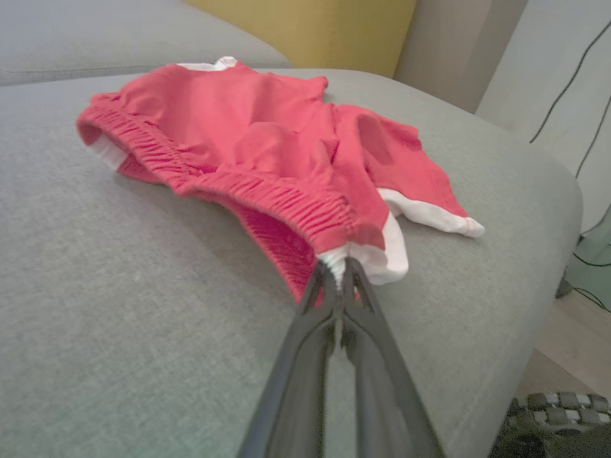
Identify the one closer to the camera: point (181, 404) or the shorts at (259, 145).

point (181, 404)

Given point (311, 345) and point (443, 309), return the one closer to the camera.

point (311, 345)

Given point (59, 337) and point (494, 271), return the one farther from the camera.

point (494, 271)

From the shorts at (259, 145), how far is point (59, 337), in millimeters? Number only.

133

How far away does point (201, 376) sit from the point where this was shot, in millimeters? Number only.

129

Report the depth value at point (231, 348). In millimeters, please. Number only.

139

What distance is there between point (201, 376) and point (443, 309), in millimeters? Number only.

141

